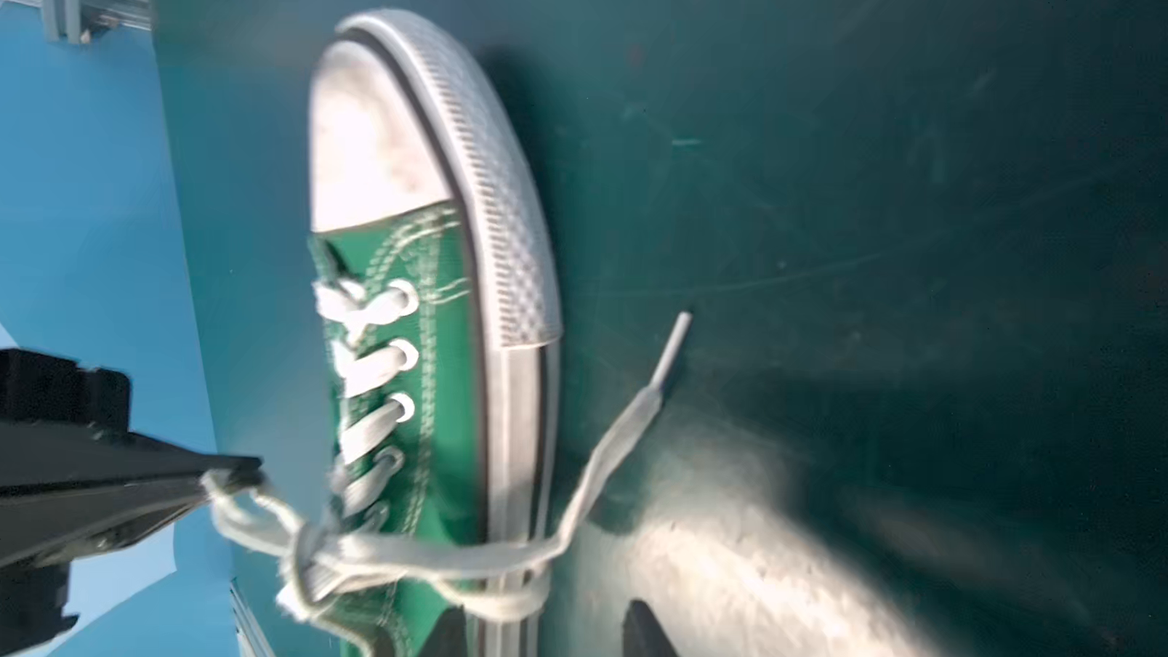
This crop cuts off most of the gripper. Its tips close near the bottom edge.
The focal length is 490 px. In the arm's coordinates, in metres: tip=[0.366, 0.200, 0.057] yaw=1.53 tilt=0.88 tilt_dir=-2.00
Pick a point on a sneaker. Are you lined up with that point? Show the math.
Sneaker: pixel (432, 246)
Going straight down, the gripper lands at: (664, 538)
Offset right in the image ≈ -0.051 m
Offset up in the image ≈ 0.069 m
Image right, in the arm's axes = (cos(yaw), sin(yaw)) = (cos(1.53), sin(1.53)) = (0.041, 0.999)
Image up, in the arm's axes = (-sin(yaw), cos(yaw)) = (-0.999, 0.041)
Move = offset right * image right + offset up * image up = -0.051 * (0.041, 0.999) + 0.069 * (-0.999, 0.041) = (-0.071, -0.048) m
Target = tip + move = (0.366, 0.200) + (-0.071, -0.048) = (0.295, 0.152) m
Distance to move = sqrt((-0.071)^2 + (-0.048)^2) = 0.086 m
Lined up (within 0.02 m)? 0.086 >= 0.02, so no
